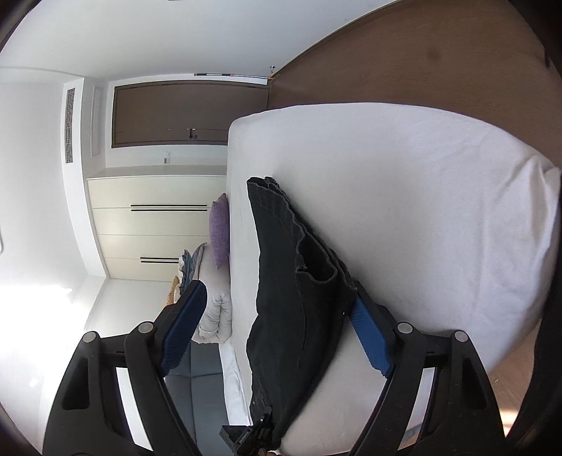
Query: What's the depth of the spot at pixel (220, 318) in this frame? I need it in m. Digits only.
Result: 1.133
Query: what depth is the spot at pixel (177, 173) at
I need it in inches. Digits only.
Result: 87.4
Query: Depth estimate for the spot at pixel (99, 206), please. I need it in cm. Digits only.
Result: 209.5
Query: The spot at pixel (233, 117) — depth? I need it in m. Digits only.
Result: 2.596
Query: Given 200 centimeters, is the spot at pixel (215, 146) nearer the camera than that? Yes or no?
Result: No
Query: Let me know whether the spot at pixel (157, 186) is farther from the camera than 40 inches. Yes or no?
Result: Yes
